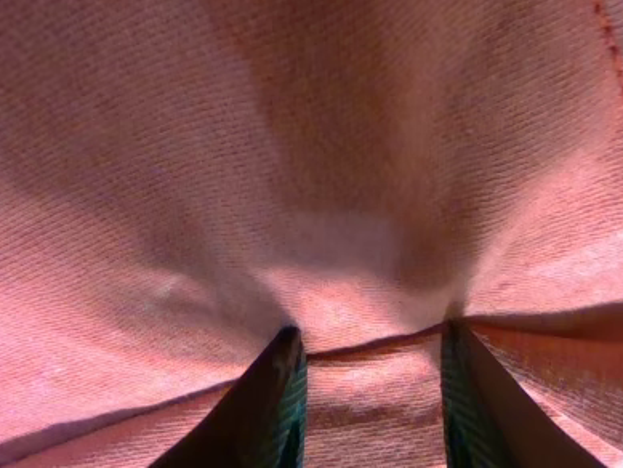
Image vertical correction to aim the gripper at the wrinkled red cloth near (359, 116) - Up.
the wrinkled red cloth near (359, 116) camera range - 71 mm.
